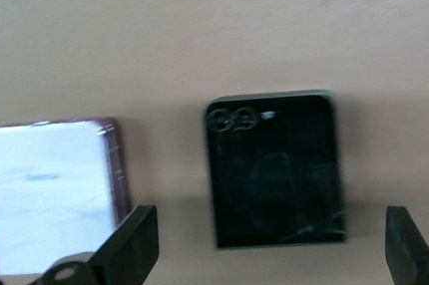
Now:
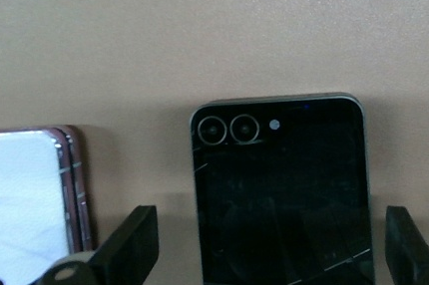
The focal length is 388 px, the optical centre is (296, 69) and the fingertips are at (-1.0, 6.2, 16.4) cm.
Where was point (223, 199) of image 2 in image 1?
[232, 173]
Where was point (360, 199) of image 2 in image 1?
[334, 172]
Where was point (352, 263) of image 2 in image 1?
[329, 221]
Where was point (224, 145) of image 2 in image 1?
[230, 132]
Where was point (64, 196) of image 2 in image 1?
[107, 172]
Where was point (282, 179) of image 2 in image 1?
[274, 157]
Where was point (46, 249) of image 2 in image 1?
[95, 211]
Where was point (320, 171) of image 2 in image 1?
[304, 151]
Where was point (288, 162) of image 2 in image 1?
[279, 144]
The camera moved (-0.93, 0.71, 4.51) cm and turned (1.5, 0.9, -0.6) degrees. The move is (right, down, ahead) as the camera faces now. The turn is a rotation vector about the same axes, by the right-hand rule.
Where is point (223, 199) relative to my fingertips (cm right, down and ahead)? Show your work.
Same point in image 1: (232, 173)
Lens distortion: small
Corrected for the turn = (232, 173) rotated by (-1.5, -0.9, 0.6) degrees = (224, 184)
Disparity in y = 184 − 199 = -15 px
Pixels from centre = 184 − 69 = 115 px
Depth = (focal length × move down − pixels from centre × move ahead) ÷ disparity = (388 × 0.71 − 115 × 4.51) ÷ (-15) = (275.48 − 518.65) ÷ (-15) = -243.17 ÷ (-15) = 16.2 cm
Right of the camera = (x − centre x) × depth ÷ focal length = (223 − 296) × 16.2 ÷ 388 = -3.0 cm
Down from the camera = (y − centre y) × depth ÷ focal length = (199 − 69) × 16.2 ÷ 388 = 5.4 cm
From the fingertips = (right, down, depth) − fingertips = (-3.0, 5.4, 16.2) − (-1.0, 6.2, 16.4) = (-2.0, -0.8, -0.2) cm
Between the fingers? maybe
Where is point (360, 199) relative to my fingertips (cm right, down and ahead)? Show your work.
Same point in image 1: (334, 172)
Lens distortion: small
Corrected for the turn = (334, 172) rotated by (-1.5, -0.9, 0.6) degrees = (327, 183)
Disparity in x = 327 − 360 = -33 px
Pixels from centre = 327 − 296 = 31 px
Depth = (focal length × move right − pixels from centre × move ahead) ÷ disparity = (388 × (-0.93) − 31 × 4.51) ÷ (-33) = (-360.84 − 139.81) ÷ (-33) = -500.65 ÷ (-33) = 15.2 cm
Right of the camera = (x − centre x) × depth ÷ focal length = (360 − 296) × 15.2 ÷ 388 = 2.5 cm
Down from the camera = (y − centre y) × depth ÷ focal length = (199 − 69) × 15.2 ÷ 388 = 5.1 cm
From the fingertips = (right, down, depth) − fingertips = (2.5, 5.1, 15.2) − (-1.0, 6.2, 16.4) = (3.5, -1.1, -1.2) cm
Between the fingers? maybe
